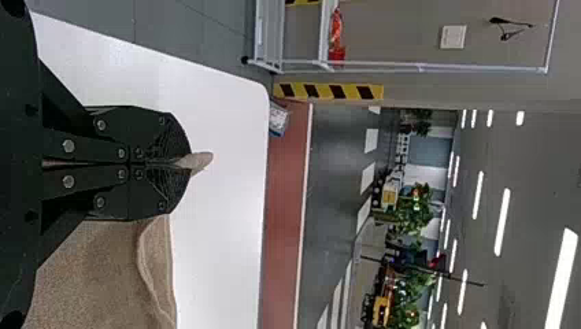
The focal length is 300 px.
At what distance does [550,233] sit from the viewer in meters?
3.68

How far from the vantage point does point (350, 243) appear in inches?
239.98

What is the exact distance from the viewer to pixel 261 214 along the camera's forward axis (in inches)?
20.09

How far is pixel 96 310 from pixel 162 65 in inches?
9.07

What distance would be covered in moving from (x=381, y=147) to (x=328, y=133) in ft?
20.34

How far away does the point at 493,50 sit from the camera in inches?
65.03

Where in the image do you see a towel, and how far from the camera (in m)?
[103,267], 0.251 m

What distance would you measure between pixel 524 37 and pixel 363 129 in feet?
14.88

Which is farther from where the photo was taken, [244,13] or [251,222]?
[244,13]

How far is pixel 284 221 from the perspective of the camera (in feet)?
9.31

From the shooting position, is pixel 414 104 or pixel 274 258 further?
pixel 274 258

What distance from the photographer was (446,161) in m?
12.38

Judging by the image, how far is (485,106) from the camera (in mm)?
1999

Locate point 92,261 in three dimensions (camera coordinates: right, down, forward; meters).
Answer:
(-0.164, 0.081, 0.243)

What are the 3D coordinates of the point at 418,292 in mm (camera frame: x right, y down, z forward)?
(5007, 5064, 11532)

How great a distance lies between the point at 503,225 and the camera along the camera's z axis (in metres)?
5.36

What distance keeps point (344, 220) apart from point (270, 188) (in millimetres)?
3222

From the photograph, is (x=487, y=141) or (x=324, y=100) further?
(x=487, y=141)
